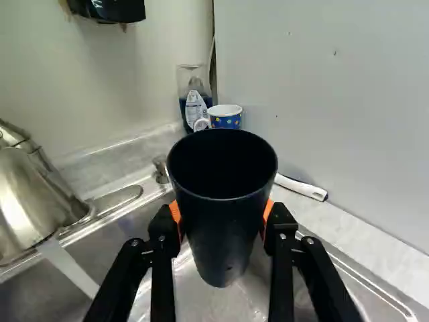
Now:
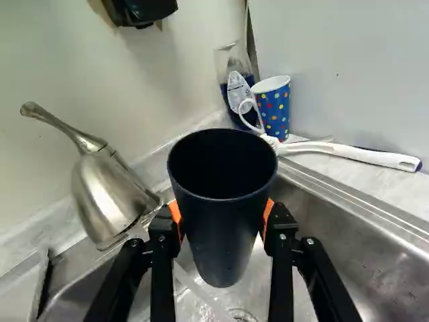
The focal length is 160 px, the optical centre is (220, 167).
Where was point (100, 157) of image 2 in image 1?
[17, 154]
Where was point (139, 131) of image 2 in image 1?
[77, 127]
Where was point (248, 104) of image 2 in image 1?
[203, 123]
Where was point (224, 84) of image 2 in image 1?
[183, 100]
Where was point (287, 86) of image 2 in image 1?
[239, 115]
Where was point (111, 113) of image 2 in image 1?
[44, 102]
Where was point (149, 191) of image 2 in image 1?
[77, 199]
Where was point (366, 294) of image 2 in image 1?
hidden
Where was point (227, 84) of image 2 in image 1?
[186, 101]
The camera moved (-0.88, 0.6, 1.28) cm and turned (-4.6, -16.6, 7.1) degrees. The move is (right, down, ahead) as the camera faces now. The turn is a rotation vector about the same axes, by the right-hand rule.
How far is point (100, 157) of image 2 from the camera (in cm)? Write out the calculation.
Same point in image 1: (17, 154)
Lens distortion: too large to triangulate
Depth ≈ 16.1 cm
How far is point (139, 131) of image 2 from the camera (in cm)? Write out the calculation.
Same point in image 1: (77, 127)
Lens distortion: small
Corrected for the turn = (77, 127) rotated by (4.6, 16.6, -7.1) degrees = (139, 134)
Shift in y = 134 − 131 = 3 px, too small to triangulate
Depth ≈ 39.7 cm
